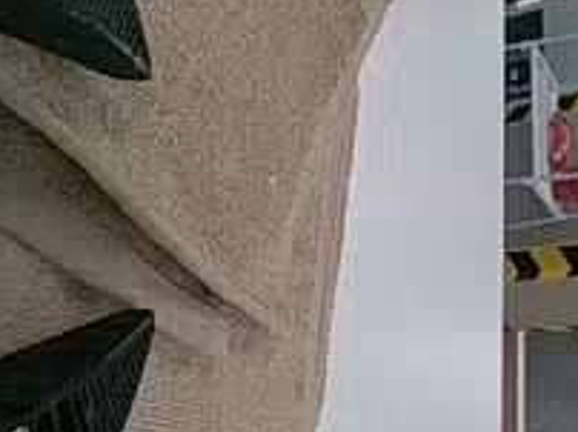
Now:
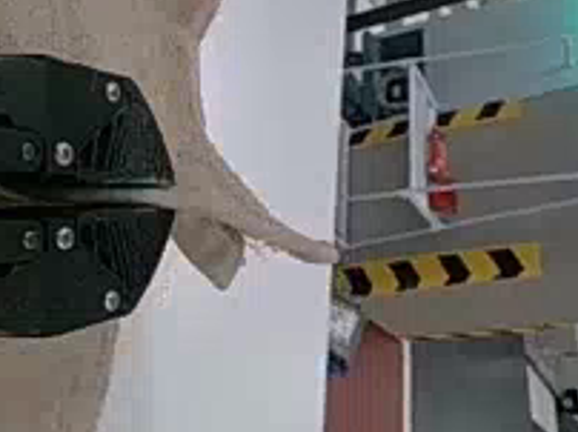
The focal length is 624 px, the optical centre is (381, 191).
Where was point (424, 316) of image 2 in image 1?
[542, 307]
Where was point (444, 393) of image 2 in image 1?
[558, 386]
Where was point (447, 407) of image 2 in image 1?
[561, 401]
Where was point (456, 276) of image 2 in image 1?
out of view
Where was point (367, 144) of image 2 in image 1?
hidden
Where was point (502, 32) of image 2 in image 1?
out of view
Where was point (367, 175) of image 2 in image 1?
hidden
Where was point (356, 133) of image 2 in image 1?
hidden
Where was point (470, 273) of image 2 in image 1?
out of view
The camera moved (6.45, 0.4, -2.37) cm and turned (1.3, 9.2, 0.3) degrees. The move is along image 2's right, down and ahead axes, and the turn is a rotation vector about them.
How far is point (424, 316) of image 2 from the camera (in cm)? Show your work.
Same point in image 1: (542, 307)
Lens distortion: small
Without the rotation = (542, 307) rotated by (-1.3, -9.2, -0.3) degrees = (440, 318)
Disparity in x = 440 - 424 = 16 px
Pixels from centre = 440 - 381 = 59 px
Depth = (focal length * move right - pixels from centre * move ahead) / disparity = (624 * 6.45 - 59 * (-2.37)) / 16 = (4024.8 - (-139.83)) / 16 = 4164.63 / 16 = 260.3 cm
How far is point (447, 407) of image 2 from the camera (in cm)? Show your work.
Same point in image 1: (561, 401)
Lens distortion: small
Without the rotation = (561, 401) rotated by (-1.3, -9.2, -0.3) degrees = (458, 409)
Disparity in x = 458 - 447 = 11 px
Pixels from centre = 458 - 381 = 77 px
Depth = (focal length * move right - pixels from centre * move ahead) / disparity = (624 * 6.45 - 77 * (-2.37)) / 11 = (4024.8 - (-182.49)) / 11 = 4207.29 / 11 = 382.5 cm
